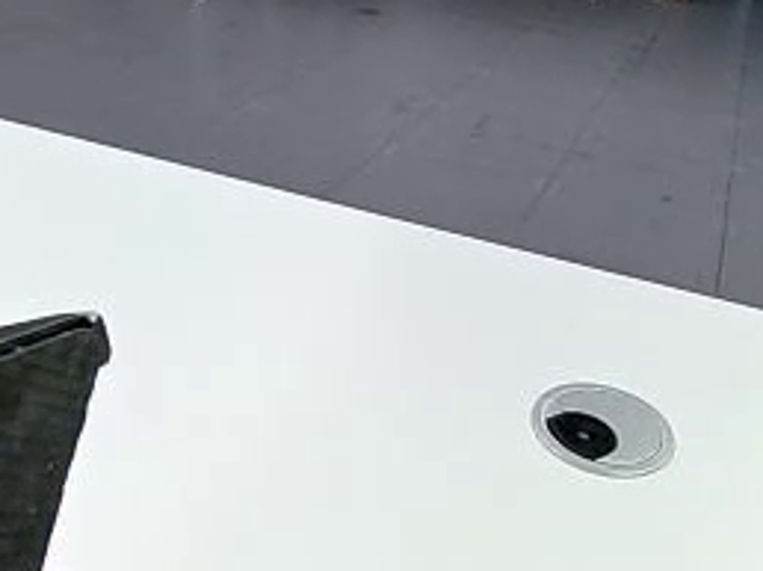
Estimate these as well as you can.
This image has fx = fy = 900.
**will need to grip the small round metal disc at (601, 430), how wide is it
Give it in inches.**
about 2.2 inches

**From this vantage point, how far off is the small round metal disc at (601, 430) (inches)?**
about 14.2 inches

